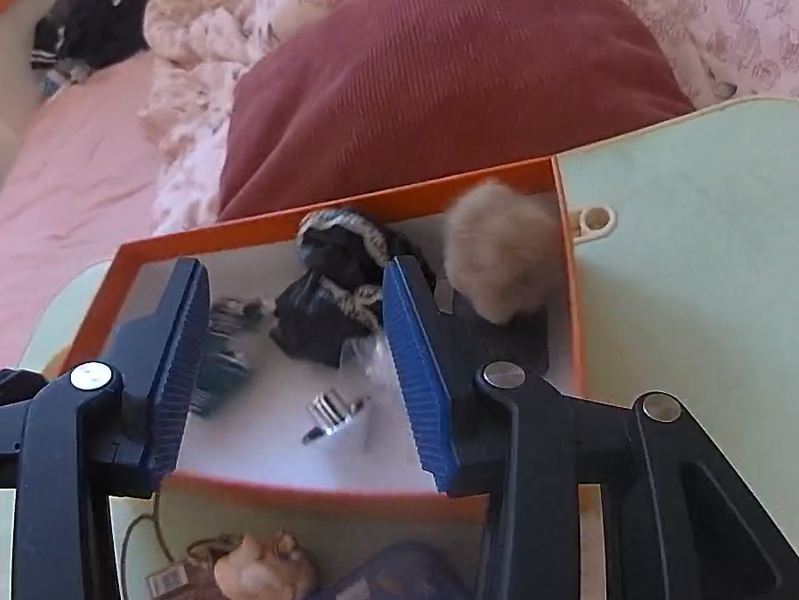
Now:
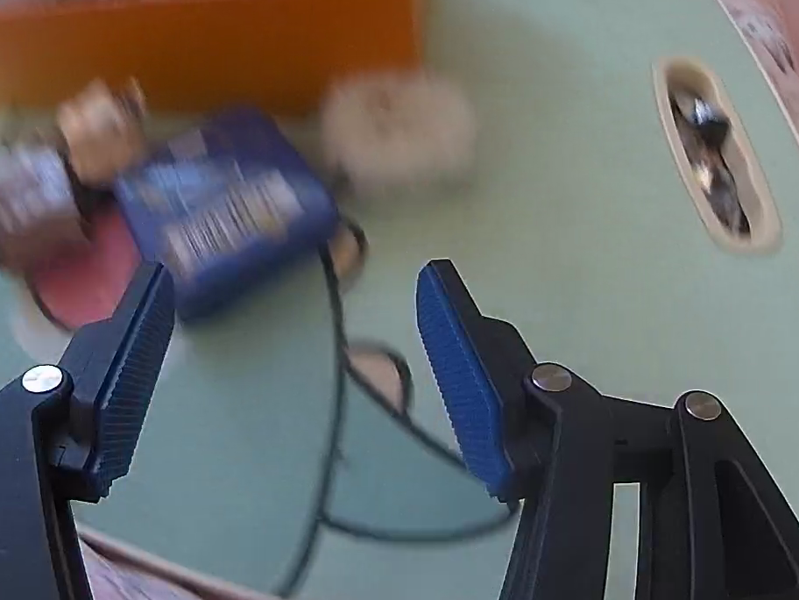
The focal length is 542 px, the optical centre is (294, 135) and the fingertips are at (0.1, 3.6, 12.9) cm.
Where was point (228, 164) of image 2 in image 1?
out of view
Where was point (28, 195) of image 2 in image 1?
out of view
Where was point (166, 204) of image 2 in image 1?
out of view
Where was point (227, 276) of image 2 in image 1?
out of view
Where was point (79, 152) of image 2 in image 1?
[240, 598]
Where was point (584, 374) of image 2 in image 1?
out of view
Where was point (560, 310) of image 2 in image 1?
out of view
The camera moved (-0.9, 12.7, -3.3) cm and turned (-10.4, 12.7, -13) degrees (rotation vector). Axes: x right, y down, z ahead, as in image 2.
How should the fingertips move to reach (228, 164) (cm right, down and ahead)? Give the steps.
Same point in image 1: out of view, so can't triangulate
Depth by eye ≈ 18.9 cm
Right of the camera = (x - centre x) * depth / focal length = (228 - 294) * 18.9 / 542 = -2.3 cm
Down from the camera = (y - centre y) * depth / focal length = (164 - 135) * 18.9 / 542 = 1.0 cm
Offset = (right, down, depth) - fingertips = (-2.3, 1.0, 18.9) - (0.1, 3.6, 12.9) = (-2.4, -2.6, 6.0) cm
Between the fingers? no
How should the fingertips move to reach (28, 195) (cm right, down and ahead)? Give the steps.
Same point in image 1: out of view, so can't triangulate
Depth by eye ≈ 19.9 cm
Right of the camera ≈ -10.7 cm
Down from the camera ≈ 2.4 cm
Offset = (right, down, depth) - fingertips = (-10.7, 2.4, 19.9) - (0.1, 3.6, 12.9) = (-10.8, -1.2, 7.0) cm
Between the fingers? no
